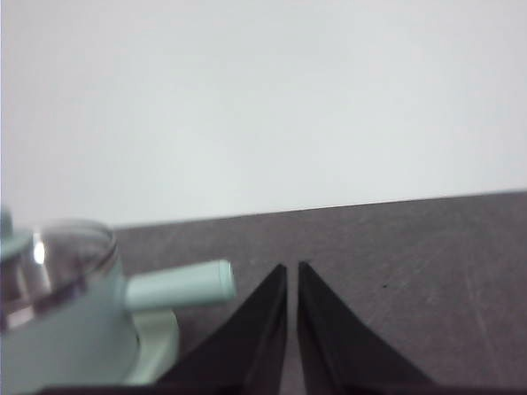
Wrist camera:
**Question:** how far in front of the tool tip is the steamer @ [62, 316], along the approach
**Answer:** Roughly 0.097m ahead of the tips.

**Question:** Is the steamer @ [62, 316] to the gripper's left or to its right?
**Answer:** Left, as far as I can tell.

**Question:** Please report the up or down distance, in the wrist camera image, between the gripper's pointing line and the steamer @ [62, 316].
**Answer:** 0.096m down.

